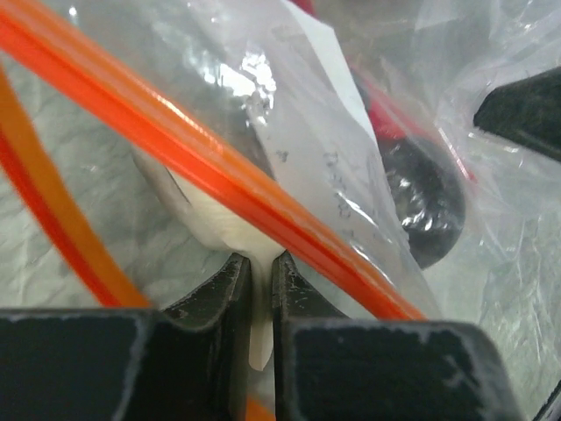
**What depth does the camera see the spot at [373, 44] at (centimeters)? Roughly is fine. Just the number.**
21

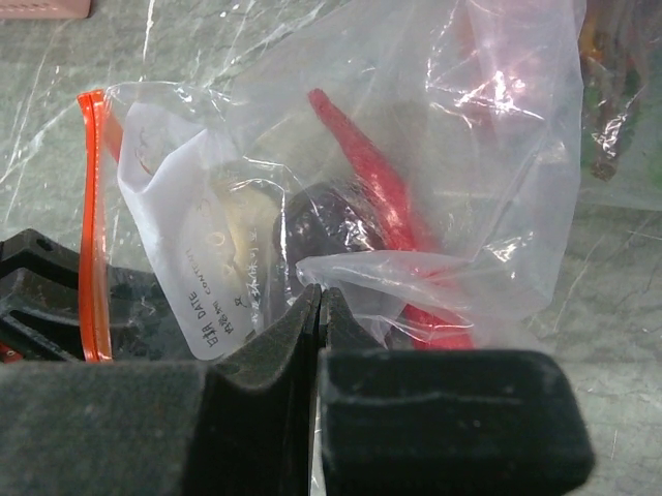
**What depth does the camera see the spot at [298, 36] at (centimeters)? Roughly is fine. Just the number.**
25

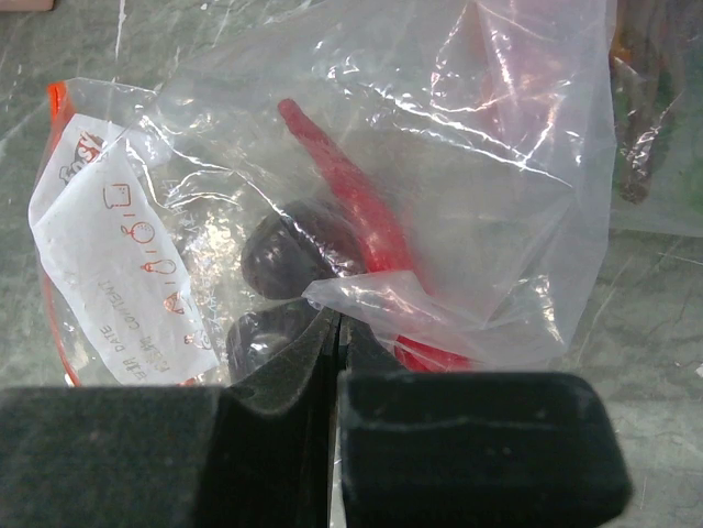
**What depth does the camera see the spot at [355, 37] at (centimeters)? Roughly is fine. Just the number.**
22

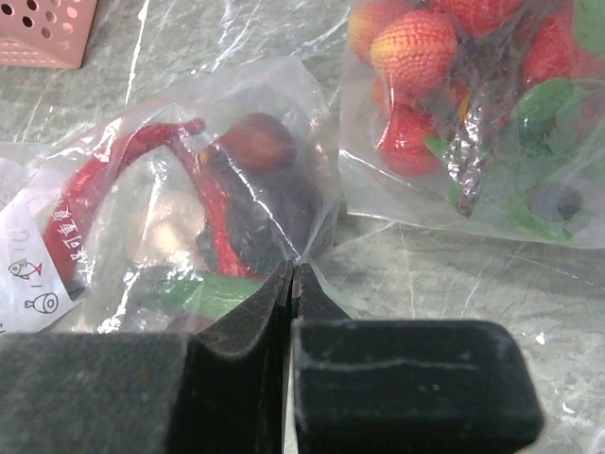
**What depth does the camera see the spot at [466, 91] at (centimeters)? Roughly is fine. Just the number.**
16

